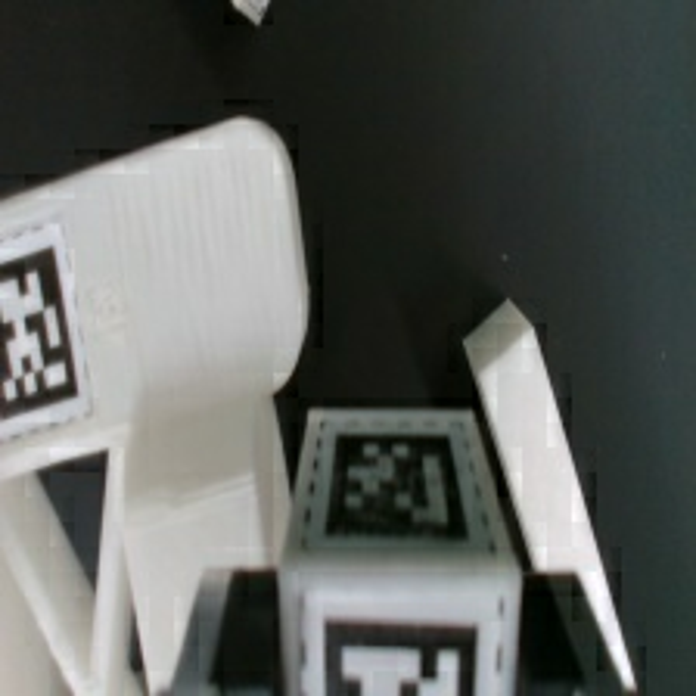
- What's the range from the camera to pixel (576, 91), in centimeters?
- roughly 18.7 centimeters
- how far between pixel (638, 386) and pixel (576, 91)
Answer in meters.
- roughly 0.072 meters
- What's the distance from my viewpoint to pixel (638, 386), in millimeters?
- roughly 201 millimeters
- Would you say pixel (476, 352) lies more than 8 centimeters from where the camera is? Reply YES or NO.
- YES
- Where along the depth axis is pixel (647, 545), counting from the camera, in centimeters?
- roughly 20.9 centimeters
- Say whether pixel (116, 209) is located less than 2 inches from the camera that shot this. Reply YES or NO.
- NO
